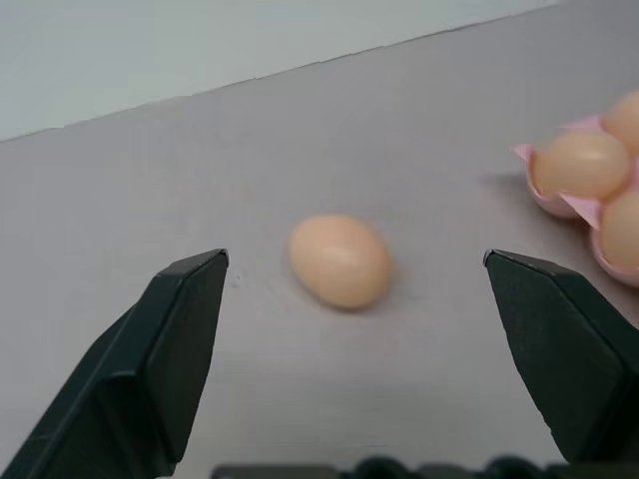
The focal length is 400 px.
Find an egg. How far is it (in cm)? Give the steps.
Pixel: (340, 258)
Edge pixels: (291, 262), (391, 262)
Size in pixels = 391 − 291 = 100 px
Physical size ≈ 4.5 cm
Depth = focal length × physical size ÷ size in pixels = 400 × 4.5 ÷ 100 = 18.0 cm
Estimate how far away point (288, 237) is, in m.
0.207
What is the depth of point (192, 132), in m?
0.259
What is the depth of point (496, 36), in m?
0.322
